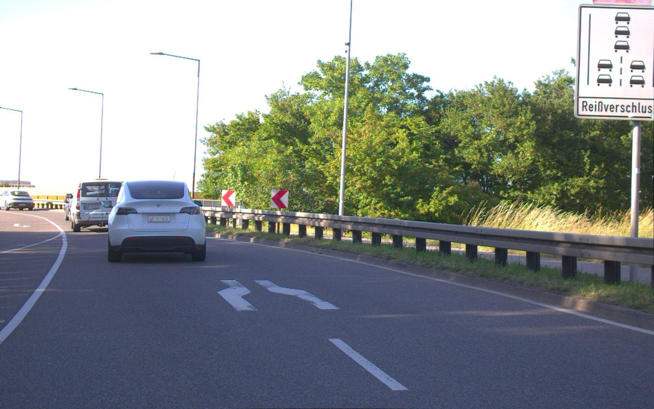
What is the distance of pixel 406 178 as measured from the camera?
48379 mm

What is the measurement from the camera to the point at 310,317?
13.6 m

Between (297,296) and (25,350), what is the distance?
5890mm

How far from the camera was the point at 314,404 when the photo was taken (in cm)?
817

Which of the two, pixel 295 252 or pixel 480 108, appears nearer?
pixel 295 252

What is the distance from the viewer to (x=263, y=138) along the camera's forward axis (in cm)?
4983

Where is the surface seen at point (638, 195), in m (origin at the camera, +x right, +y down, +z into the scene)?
(17.66, -0.28, 65.79)

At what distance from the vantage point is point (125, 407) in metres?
8.10

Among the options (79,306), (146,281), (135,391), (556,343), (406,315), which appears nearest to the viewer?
(135,391)

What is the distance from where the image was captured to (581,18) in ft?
54.0

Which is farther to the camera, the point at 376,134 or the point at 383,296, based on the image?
the point at 376,134

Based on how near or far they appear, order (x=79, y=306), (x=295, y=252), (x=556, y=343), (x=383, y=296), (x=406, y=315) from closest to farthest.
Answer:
(x=556, y=343) < (x=406, y=315) < (x=79, y=306) < (x=383, y=296) < (x=295, y=252)

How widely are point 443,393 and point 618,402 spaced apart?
1.26 metres

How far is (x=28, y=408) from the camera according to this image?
799cm

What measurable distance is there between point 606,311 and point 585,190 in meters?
44.0

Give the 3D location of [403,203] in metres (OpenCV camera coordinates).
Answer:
(3.25, 0.13, 48.14)

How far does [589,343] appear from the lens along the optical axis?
11335 mm

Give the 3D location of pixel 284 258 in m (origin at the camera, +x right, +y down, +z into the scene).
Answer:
(-0.87, 1.23, 25.00)

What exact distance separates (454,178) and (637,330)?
3806 cm

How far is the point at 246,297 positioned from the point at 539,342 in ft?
18.7

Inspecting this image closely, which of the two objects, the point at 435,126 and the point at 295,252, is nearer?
the point at 295,252

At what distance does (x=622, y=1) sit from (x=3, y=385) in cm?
1094

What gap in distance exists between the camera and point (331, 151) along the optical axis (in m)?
57.9
